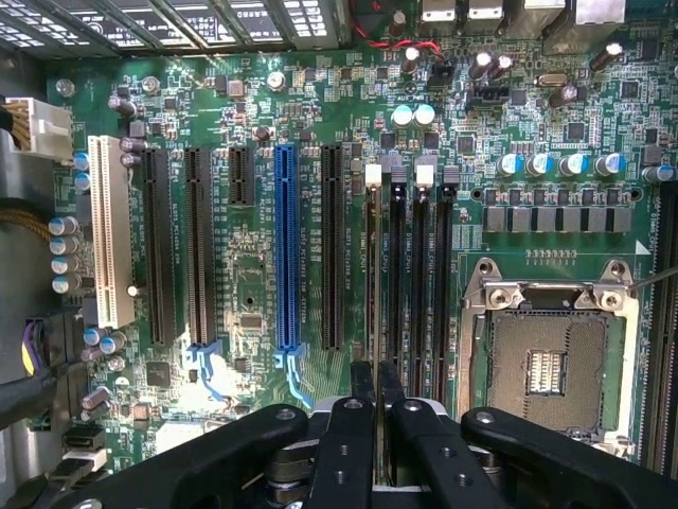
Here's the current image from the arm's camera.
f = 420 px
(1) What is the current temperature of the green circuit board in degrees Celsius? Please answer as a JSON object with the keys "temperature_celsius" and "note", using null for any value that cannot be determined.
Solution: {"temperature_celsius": null, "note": "The temperature of the circuit board cannot be determined from the photo."}
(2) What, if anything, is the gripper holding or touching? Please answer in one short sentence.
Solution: The gripper is holding a thin, flat, strip-like part seen edge-on between its black fingers.
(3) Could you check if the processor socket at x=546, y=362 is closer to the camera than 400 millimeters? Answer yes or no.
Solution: yes
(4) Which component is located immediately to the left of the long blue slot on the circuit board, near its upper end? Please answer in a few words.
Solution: A short black slot.
